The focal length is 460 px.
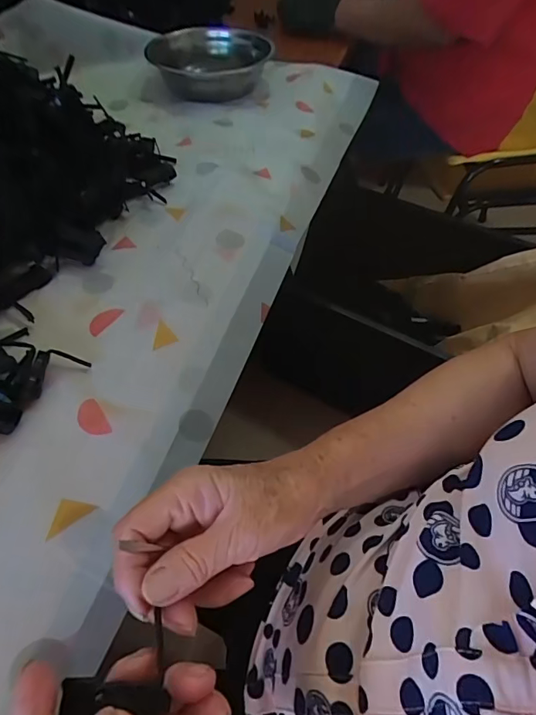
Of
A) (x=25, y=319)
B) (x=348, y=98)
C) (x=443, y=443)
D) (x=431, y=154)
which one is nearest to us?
(x=443, y=443)

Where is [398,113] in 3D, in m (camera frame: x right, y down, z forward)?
(0.294, -0.548, 1.033)

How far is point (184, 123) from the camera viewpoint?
68.1cm

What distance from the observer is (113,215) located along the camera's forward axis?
540 mm

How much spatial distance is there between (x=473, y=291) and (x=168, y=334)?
2.618 feet

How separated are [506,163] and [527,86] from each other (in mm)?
159

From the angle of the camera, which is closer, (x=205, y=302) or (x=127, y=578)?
(x=127, y=578)

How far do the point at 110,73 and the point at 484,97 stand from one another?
2.427ft

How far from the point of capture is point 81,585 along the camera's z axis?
299 millimetres

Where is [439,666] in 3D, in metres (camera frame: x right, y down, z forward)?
(0.075, 0.136, 0.202)

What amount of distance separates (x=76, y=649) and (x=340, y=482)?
0.190 meters

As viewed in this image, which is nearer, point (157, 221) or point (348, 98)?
point (157, 221)

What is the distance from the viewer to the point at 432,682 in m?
0.203

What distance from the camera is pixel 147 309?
44.8 centimetres

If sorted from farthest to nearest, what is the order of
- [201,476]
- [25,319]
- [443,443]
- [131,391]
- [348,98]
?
[348,98] > [25,319] > [131,391] > [443,443] > [201,476]

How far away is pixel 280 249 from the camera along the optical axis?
1.727 ft

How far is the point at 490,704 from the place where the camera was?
0.615 feet

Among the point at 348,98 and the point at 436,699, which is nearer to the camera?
the point at 436,699

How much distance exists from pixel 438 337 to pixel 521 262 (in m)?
0.229

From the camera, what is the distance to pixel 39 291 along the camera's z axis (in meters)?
0.468

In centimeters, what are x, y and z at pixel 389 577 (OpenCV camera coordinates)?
(6.9, 12.5, 26.2)

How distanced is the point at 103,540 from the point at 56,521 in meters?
0.035

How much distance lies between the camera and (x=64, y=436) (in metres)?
0.358
